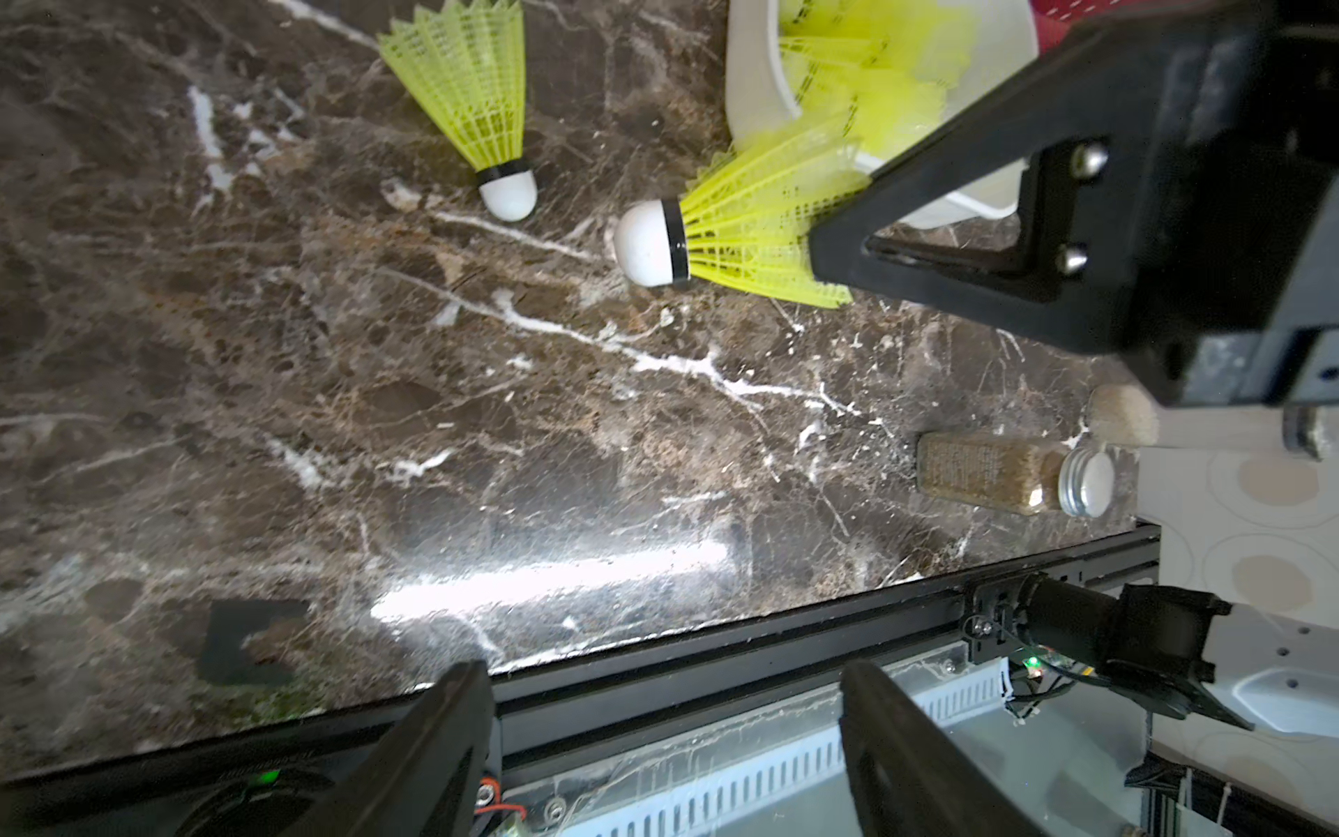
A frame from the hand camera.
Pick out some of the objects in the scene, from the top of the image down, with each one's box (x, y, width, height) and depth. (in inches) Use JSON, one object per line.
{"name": "white plastic container", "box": [725, 0, 313, 229], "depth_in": 10.2}
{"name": "glass spice jar", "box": [917, 432, 197, 86], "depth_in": 12.9}

